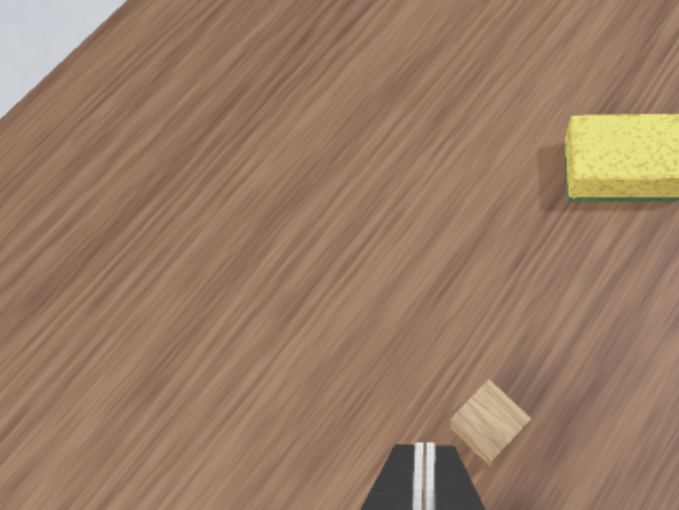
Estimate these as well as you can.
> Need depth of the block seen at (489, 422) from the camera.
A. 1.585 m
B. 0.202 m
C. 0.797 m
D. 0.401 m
D
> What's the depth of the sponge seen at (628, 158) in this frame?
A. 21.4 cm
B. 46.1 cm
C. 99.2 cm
B
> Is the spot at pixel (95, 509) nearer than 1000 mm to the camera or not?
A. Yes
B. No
A
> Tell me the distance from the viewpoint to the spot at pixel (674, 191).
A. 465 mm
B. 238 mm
A
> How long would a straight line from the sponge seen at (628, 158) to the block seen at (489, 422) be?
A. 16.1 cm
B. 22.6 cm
B
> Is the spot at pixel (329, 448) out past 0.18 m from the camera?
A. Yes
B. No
A
